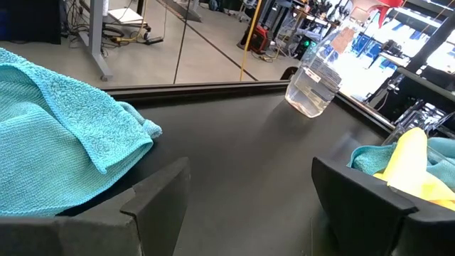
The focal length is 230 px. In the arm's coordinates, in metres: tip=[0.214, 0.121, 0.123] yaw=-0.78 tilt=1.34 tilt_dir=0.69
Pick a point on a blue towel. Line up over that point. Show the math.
Blue towel: pixel (76, 136)
Where the gripper would land: below the picture
Error right in the picture ≈ -0.118 m
Error up in the picture ≈ 0.082 m
Picture right, in the arm's axes = (cos(yaw), sin(yaw)) = (cos(-0.78), sin(-0.78)) = (0.711, -0.703)
Picture up, in the arm's axes = (-sin(yaw), cos(yaw)) = (0.703, 0.711)
Move = error right · picture right + error up · picture up = -0.118 · (0.711, -0.703) + 0.082 · (0.703, 0.711) = (-0.026, 0.141) m
Target = tip + move = (0.214, 0.121) + (-0.026, 0.141) = (0.188, 0.262) m
Distance to move = √((-0.026)² + 0.141²) = 0.143 m
Lined up to begin with (within 0.02 m)? 0.143 ≥ 0.02, so no
